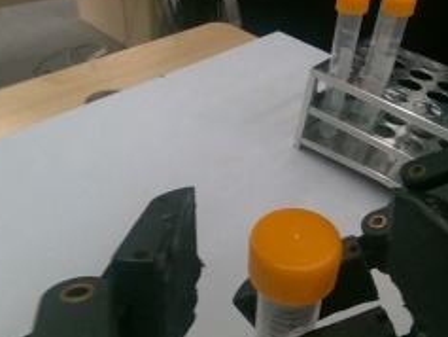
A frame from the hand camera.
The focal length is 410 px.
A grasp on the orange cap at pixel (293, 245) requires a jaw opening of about 0.019 meters.
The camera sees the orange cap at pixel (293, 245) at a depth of 0.090 meters.
